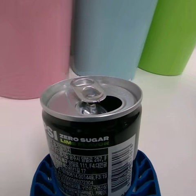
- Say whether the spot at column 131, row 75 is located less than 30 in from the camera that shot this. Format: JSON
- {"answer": true}
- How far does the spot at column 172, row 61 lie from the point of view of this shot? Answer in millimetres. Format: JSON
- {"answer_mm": 384}
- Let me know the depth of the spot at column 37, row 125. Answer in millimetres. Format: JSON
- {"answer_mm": 221}
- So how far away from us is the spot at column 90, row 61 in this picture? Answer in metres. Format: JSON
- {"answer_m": 0.312}
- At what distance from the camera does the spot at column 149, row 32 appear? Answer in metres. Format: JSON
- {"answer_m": 0.368}
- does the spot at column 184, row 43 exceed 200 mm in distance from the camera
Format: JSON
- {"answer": true}
